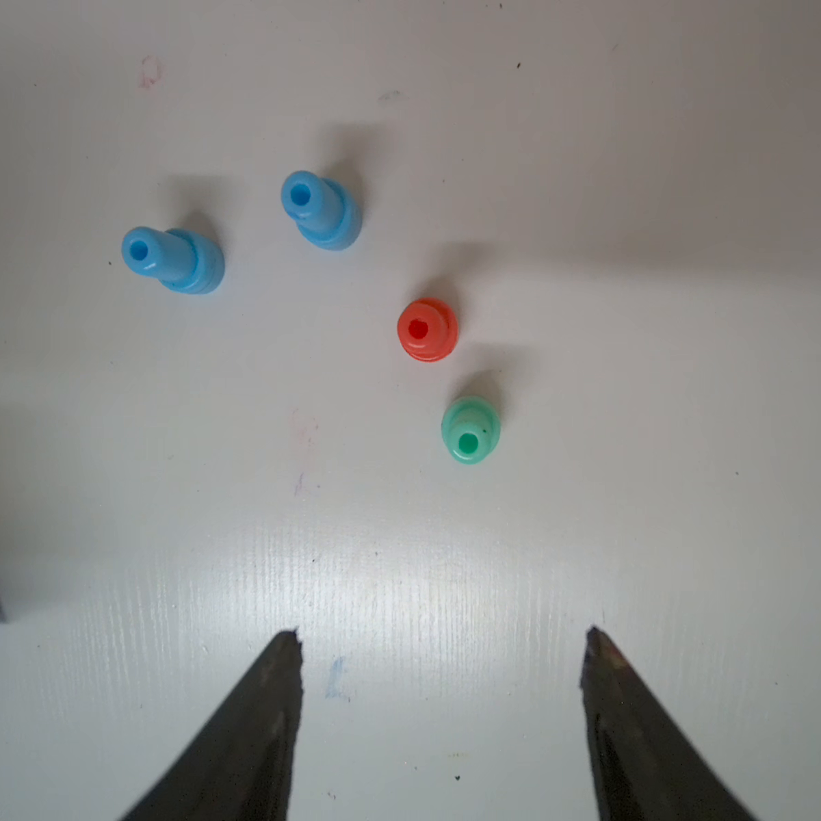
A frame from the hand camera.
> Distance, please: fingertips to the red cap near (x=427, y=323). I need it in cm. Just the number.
11.3
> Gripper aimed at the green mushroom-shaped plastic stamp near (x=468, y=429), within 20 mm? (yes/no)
Yes
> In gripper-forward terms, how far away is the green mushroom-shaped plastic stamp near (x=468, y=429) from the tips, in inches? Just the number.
3.7
